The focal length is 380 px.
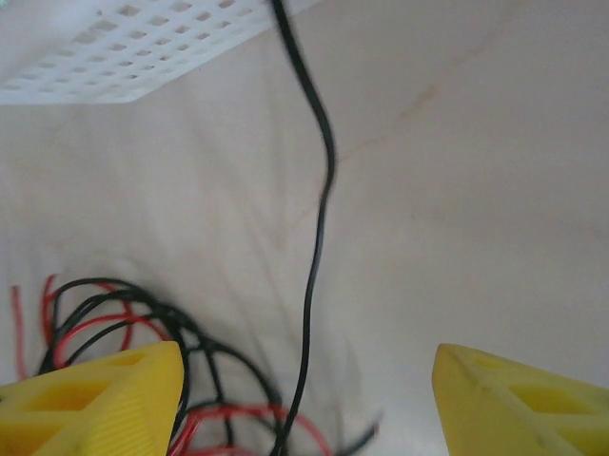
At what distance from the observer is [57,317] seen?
0.785ft

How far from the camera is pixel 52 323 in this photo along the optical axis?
237 millimetres

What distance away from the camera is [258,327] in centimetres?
18.8

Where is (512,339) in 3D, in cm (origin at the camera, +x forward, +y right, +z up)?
(14.5, 8.2, -4.4)

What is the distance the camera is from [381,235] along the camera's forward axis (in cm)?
16.3

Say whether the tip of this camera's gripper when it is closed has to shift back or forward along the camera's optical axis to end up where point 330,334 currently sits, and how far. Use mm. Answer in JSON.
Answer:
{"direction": "forward", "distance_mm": 80}

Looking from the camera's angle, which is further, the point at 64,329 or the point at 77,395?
the point at 64,329

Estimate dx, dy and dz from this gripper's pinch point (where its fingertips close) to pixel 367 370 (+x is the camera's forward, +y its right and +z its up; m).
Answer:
(0.073, 0.028, -0.031)

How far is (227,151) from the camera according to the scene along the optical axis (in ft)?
0.629

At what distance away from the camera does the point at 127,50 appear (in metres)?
0.138

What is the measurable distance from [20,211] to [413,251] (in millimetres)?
264

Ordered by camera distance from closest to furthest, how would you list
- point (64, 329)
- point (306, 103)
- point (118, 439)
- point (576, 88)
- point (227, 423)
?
1. point (118, 439)
2. point (576, 88)
3. point (306, 103)
4. point (227, 423)
5. point (64, 329)

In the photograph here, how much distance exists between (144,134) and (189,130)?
1.28 inches

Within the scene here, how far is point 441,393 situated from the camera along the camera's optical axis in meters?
0.089

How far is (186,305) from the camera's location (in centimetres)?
20.5

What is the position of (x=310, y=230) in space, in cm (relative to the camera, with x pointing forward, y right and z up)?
(17.6, 0.4, -0.1)

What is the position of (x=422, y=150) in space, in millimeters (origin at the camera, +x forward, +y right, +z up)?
(156, 50, 32)

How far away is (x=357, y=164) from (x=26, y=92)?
13.5cm

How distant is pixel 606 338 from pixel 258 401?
15.1cm

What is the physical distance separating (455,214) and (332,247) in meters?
0.054

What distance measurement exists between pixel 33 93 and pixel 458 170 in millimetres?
172

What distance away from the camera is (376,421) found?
6.55 inches

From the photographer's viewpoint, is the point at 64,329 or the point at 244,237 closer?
the point at 244,237

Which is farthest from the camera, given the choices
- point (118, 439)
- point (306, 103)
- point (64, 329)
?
point (64, 329)

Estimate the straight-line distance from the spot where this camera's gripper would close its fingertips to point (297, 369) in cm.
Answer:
9.3

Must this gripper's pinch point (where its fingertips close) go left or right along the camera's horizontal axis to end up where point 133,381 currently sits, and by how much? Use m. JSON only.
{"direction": "left", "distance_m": 0.034}

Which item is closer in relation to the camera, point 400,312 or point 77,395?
point 77,395
